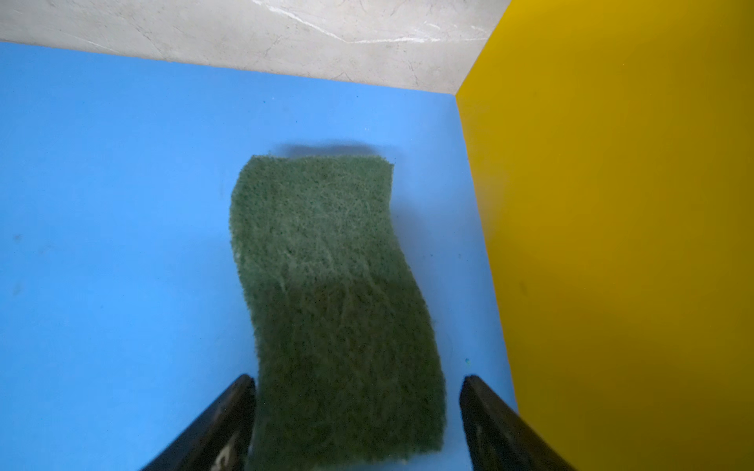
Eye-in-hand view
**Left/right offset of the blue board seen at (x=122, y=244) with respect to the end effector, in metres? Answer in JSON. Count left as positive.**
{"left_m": 0.101}

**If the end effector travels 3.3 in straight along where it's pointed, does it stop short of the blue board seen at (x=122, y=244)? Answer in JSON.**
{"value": false}

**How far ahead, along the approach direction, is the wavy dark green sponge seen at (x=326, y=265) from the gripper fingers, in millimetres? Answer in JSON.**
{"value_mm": 25}

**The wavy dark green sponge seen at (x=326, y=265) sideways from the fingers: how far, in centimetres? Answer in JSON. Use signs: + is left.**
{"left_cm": 1.2}

